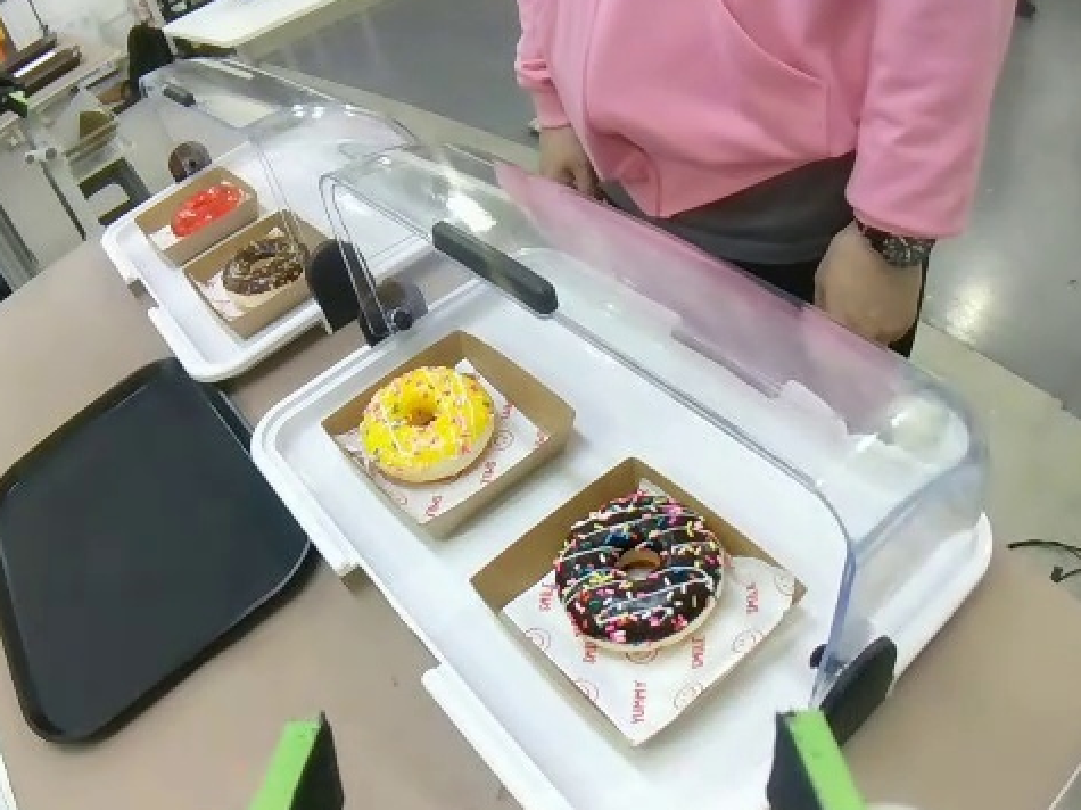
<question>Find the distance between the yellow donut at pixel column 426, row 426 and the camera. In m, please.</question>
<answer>0.544</answer>
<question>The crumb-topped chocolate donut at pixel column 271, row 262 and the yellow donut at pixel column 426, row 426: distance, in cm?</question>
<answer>32.4</answer>
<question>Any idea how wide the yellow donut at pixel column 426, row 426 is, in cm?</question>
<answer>9.1</answer>
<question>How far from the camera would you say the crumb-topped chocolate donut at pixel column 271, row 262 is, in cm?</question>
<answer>75.1</answer>
